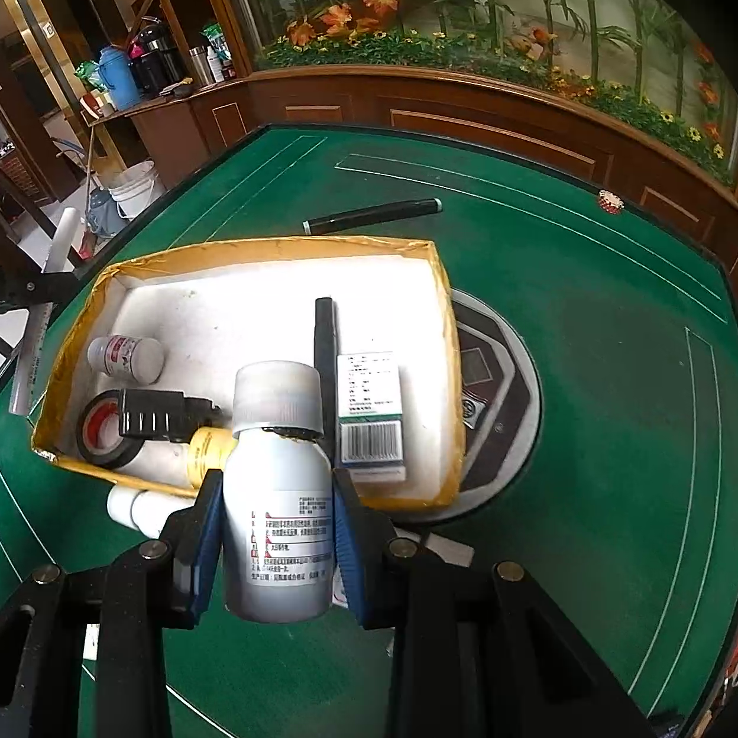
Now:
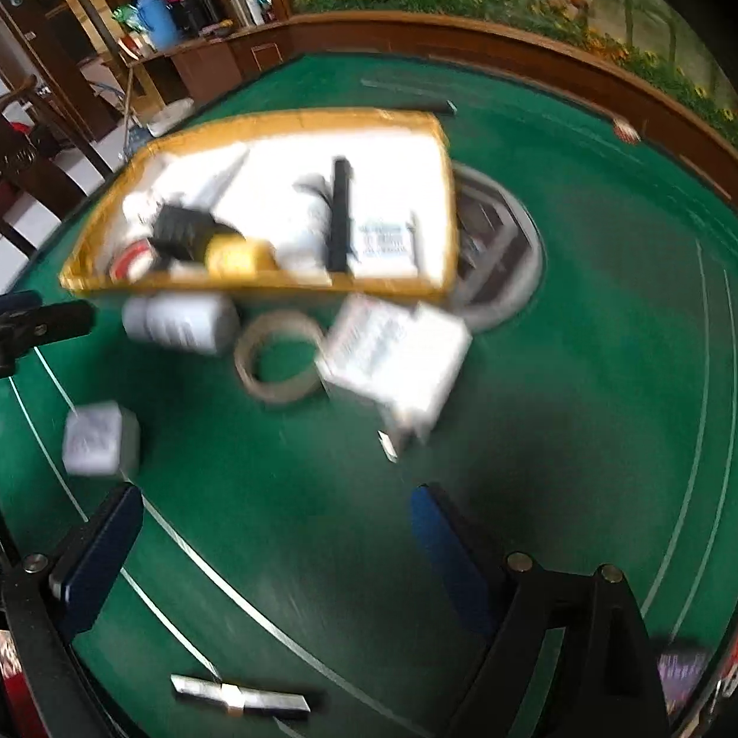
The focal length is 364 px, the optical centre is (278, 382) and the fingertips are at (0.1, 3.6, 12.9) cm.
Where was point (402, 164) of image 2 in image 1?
[395, 304]
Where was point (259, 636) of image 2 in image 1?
out of view
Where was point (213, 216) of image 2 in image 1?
[183, 393]
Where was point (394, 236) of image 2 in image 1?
[386, 431]
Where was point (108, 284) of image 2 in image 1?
[82, 465]
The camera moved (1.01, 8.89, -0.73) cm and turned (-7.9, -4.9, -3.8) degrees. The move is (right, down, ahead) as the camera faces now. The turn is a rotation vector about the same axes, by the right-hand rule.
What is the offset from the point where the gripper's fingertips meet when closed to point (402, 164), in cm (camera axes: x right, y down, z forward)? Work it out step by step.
Match in image 1: (395, 304)
Lens distortion: too large to triangulate
Estimated depth ≈ 24.1 cm
Right of the camera ≈ 10.0 cm
Down from the camera ≈ -17.6 cm
From the fingertips = (right, down, depth) - fingertips = (10.0, -17.6, 24.1) - (0.1, 3.6, 12.9) = (9.9, -21.2, 11.2) cm
If I closed now, would that point be between the fingertips? no
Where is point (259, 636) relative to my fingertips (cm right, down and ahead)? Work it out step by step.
Match in image 1: out of view, so can't triangulate
Estimated depth ≈ 15.5 cm
Right of the camera ≈ -1.0 cm
Down from the camera ≈ 13.2 cm
From the fingertips = (right, down, depth) - fingertips = (-1.0, 13.2, 15.5) - (0.1, 3.6, 12.9) = (-1.1, 9.6, 2.6) cm
If I closed now, would that point be between the fingertips? no
